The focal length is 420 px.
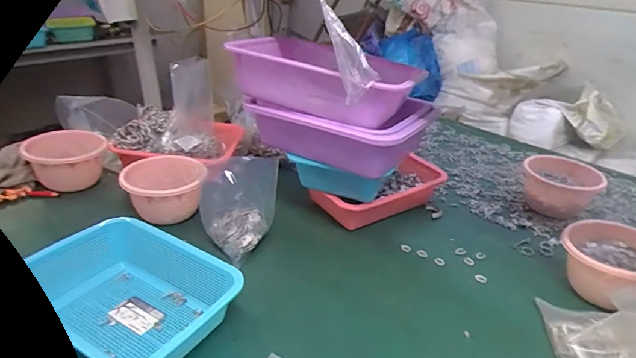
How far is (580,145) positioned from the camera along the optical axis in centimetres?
165.1

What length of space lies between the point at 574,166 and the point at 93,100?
105.6cm

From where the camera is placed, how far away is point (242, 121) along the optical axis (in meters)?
1.056

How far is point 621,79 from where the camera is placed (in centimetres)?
165.6

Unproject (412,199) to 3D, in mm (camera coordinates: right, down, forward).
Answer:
(179, 39, 798)

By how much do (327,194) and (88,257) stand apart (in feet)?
1.277

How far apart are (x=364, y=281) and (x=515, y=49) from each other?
5.350 ft

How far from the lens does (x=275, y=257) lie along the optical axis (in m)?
0.719

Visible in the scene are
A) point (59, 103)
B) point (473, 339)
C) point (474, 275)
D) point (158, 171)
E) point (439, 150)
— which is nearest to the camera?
point (473, 339)

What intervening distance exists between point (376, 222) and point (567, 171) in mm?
439

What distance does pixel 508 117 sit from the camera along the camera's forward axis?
5.756 feet

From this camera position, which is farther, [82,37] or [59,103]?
[82,37]

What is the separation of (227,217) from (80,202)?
319 mm

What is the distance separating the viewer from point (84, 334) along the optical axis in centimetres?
52.8

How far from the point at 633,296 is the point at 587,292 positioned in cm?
11.0

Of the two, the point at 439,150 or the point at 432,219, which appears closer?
the point at 432,219

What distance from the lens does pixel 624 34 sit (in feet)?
5.273

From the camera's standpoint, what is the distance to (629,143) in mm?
1675

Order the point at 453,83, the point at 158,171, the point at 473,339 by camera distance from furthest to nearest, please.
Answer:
the point at 453,83 → the point at 158,171 → the point at 473,339

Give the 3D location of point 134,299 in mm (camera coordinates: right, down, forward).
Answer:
(-256, 168, 586)

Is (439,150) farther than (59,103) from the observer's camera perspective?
Yes

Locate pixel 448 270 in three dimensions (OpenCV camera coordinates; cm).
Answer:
(21.9, 15.3, 70.2)

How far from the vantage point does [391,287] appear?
0.658 meters
